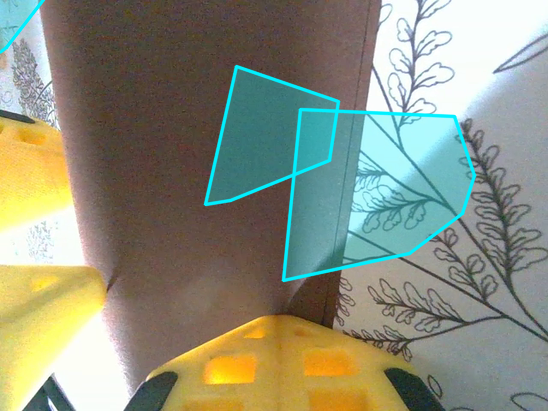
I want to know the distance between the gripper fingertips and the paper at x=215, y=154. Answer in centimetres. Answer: 5.2 cm
